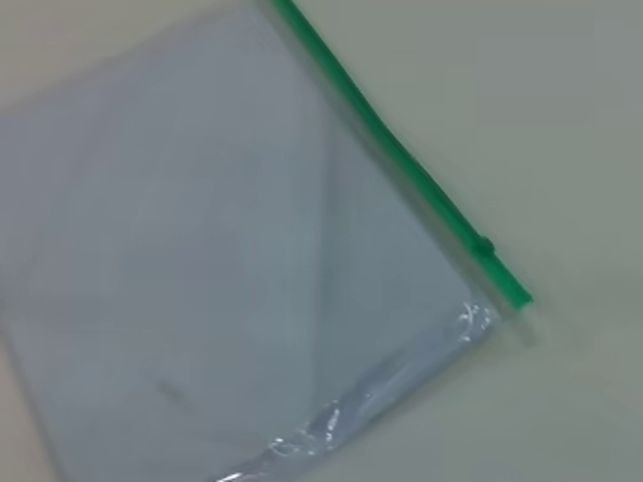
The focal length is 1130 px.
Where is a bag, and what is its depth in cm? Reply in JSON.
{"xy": [218, 261], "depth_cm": 60.8}
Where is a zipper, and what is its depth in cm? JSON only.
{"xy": [385, 136], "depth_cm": 63.0}
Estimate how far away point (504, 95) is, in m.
0.640
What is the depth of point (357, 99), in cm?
64.7
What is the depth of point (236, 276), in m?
0.602
